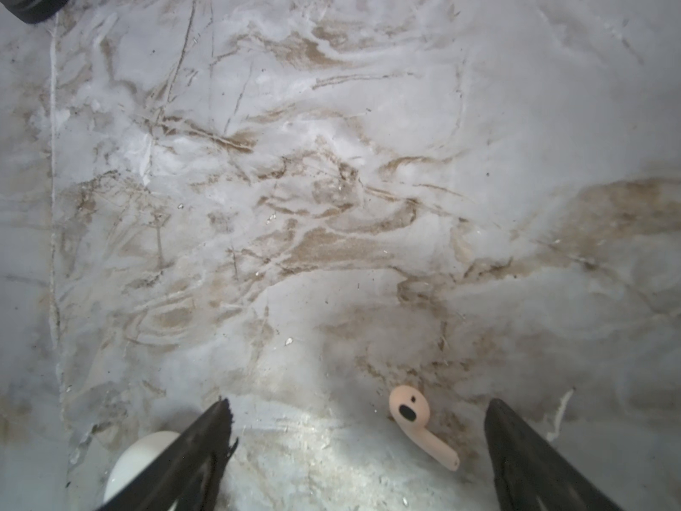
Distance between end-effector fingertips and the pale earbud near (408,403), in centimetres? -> 3.0 cm.
